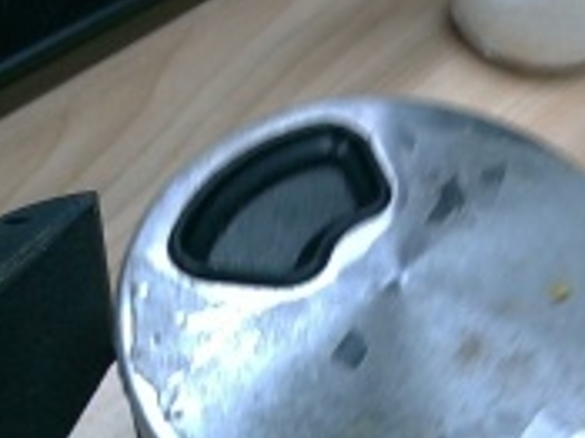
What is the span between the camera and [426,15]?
265 millimetres

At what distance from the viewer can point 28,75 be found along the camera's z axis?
23.8 centimetres

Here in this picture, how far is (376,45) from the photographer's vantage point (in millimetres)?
251

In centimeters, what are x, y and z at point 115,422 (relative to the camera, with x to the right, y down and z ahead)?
(-3.9, 4.6, 16.8)

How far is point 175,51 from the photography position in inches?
9.71

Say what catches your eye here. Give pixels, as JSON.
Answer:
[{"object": "metal-lidded jar", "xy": [392, 359]}]

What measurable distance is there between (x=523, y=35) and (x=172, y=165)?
125 mm

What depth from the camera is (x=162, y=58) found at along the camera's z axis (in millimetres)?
244

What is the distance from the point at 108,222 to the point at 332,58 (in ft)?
0.32

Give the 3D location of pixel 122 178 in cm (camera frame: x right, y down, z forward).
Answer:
(-4.6, -1.1, 20.5)

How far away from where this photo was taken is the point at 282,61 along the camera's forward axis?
24.4 centimetres

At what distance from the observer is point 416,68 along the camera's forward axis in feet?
0.79

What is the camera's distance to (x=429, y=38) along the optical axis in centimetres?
25.5
